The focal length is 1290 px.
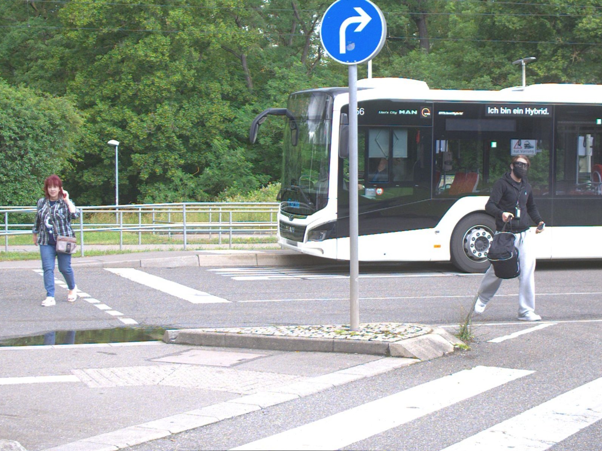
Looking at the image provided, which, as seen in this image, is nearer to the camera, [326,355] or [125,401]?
[125,401]

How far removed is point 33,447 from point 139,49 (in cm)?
5695

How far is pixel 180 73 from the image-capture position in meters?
61.6

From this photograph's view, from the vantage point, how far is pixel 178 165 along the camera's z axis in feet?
199

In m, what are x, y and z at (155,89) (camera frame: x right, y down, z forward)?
(-6.90, -6.43, 61.23)

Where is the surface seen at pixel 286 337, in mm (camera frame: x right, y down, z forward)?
(-127, 975, 11319)

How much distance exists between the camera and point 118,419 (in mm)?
8120

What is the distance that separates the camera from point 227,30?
202 ft

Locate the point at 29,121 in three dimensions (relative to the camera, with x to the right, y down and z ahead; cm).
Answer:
(-888, -340, 4202)

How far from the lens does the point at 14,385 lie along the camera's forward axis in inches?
367

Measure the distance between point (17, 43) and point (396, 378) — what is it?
70375mm

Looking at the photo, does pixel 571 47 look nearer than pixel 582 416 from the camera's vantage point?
No

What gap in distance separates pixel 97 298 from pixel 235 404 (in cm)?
758

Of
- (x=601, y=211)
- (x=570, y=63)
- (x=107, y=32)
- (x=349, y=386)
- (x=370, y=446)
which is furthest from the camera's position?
(x=107, y=32)

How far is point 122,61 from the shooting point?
6351cm

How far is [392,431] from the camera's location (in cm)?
791

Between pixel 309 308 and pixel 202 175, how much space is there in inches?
1804

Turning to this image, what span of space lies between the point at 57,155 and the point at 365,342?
3351cm

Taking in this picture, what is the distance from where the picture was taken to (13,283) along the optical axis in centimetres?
1815

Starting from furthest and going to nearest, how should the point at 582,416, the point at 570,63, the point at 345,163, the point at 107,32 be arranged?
the point at 107,32 → the point at 570,63 → the point at 345,163 → the point at 582,416

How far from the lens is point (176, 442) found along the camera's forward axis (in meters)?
7.56

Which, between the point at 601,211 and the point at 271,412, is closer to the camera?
the point at 271,412

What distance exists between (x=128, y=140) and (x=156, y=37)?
7.32m
